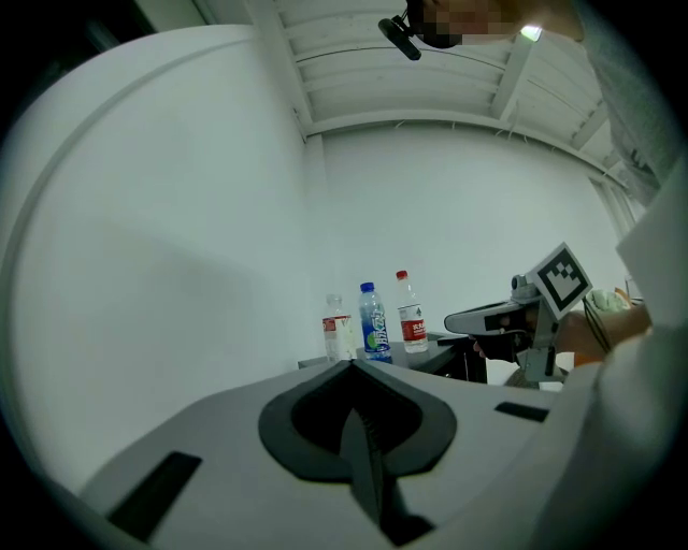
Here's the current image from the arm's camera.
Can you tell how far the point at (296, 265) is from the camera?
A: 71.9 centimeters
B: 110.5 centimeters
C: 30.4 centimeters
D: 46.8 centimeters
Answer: A
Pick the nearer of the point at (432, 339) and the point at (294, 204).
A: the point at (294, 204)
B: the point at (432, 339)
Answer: B
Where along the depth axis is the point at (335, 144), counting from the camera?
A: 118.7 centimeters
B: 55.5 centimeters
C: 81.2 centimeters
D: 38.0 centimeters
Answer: A
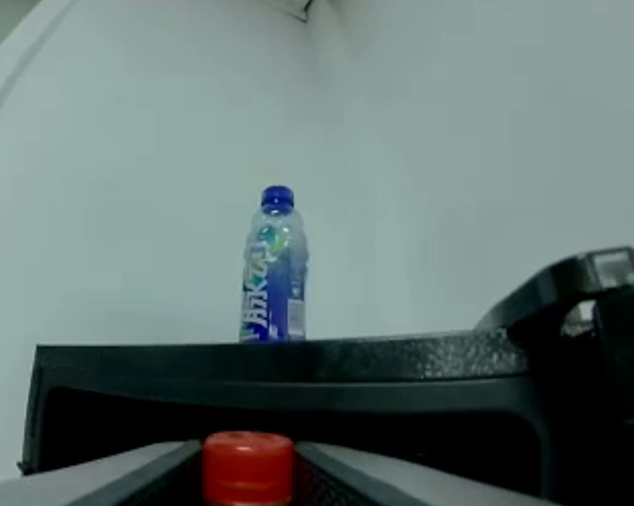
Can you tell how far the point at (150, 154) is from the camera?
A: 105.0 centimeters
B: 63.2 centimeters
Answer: B
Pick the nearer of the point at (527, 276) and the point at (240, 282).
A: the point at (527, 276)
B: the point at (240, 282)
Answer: A
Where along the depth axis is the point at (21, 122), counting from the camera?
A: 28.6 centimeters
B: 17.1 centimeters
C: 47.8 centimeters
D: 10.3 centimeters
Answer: C
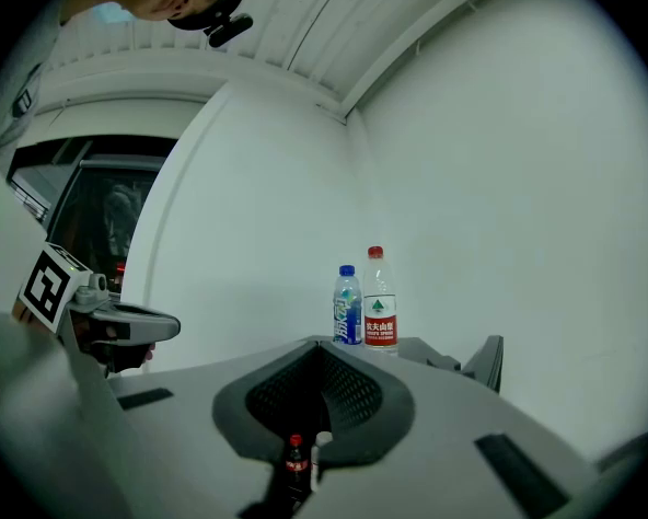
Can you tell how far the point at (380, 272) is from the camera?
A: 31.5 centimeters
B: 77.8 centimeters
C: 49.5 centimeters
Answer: A
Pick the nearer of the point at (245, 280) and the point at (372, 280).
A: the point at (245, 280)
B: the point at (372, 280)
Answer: B
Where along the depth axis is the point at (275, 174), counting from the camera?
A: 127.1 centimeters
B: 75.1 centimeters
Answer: B
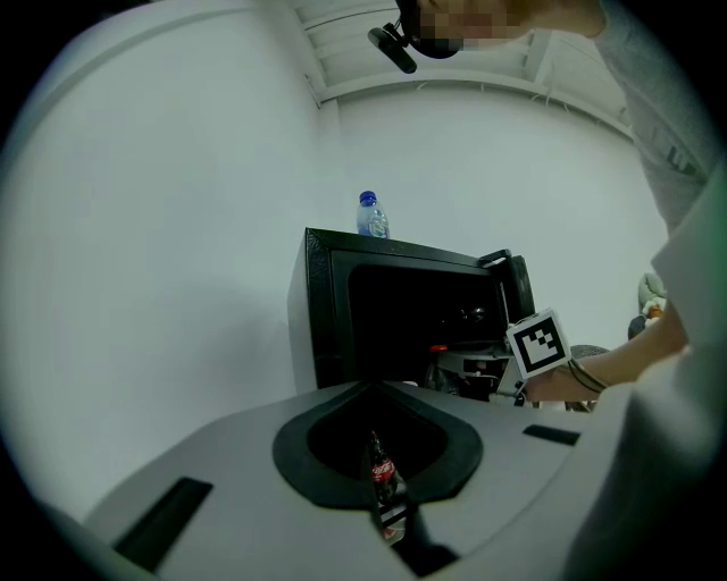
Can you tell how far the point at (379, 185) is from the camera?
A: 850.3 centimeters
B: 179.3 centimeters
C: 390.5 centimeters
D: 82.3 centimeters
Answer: D
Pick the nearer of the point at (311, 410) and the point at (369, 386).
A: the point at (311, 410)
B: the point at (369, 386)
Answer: A
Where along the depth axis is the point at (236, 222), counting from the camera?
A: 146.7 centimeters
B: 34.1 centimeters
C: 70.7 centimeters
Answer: B
